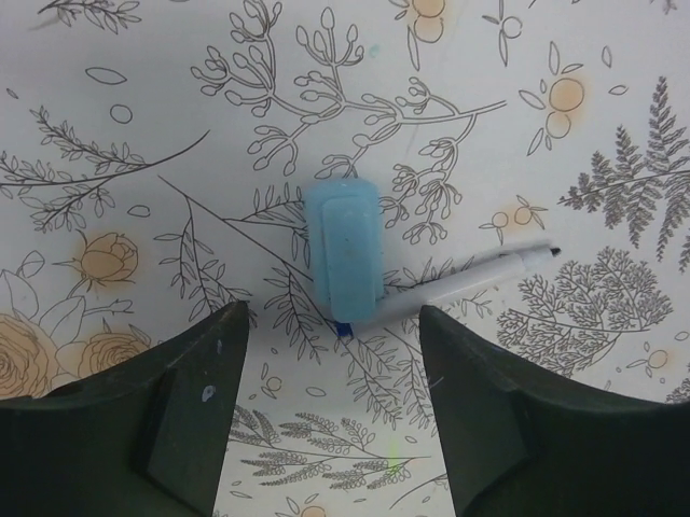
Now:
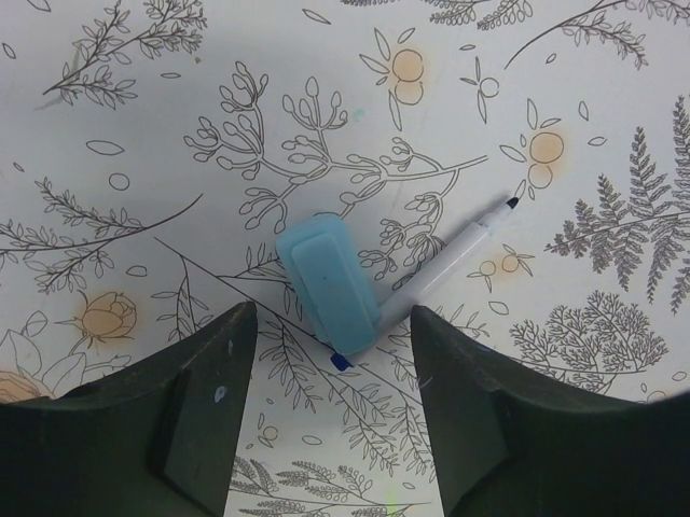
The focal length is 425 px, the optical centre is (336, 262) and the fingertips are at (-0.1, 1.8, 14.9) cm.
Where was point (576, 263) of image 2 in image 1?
[588, 217]
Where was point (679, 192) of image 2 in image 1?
out of view
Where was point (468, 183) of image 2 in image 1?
[484, 130]
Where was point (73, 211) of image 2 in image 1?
[72, 144]
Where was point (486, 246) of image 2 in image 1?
[500, 196]
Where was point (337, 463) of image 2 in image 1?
[341, 416]
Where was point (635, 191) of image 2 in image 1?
[653, 144]
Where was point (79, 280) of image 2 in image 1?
[78, 219]
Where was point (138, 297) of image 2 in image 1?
[140, 239]
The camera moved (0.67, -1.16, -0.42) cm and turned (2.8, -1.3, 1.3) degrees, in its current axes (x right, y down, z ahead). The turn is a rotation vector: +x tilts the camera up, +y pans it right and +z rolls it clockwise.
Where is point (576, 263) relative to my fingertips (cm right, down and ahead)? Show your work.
In image 1: (588, 217)
Lens distortion: small
Without the rotation = (588, 217) rotated by (-2.8, 1.3, -1.3) degrees = (599, 232)
Shift in y = 232 - 263 = -31 px
Pixels from centre = 232 - 262 = -30 px
Depth = (focal length × move down - pixels from centre × move ahead) / shift = (425 × (-1.16) - (-30) × (-0.42)) / (-31) = (-493 - 12.6) / (-31) = -505.6 / (-31) = 16.3 cm
Right of the camera = (x - centre x) × depth / focal length = (576 - 336) × 16.3 / 425 = 9.2 cm
Down from the camera = (y - centre y) × depth / focal length = (263 - 262) × 16.3 / 425 = 0.0 cm
Offset = (right, down, depth) - fingertips = (9.2, 0.0, 16.3) - (-0.1, 1.8, 14.9) = (9.3, -1.8, 1.4) cm
Between the fingers? no
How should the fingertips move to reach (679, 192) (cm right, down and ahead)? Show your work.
In image 1: out of view, so can't triangulate
Depth ≈ 15.9 cm
Right of the camera ≈ 13.1 cm
Down from the camera ≈ -2.7 cm
Offset = (right, down, depth) - fingertips = (13.1, -2.7, 15.9) - (-0.1, 1.8, 14.9) = (13.2, -4.5, 1.0) cm
Between the fingers? no
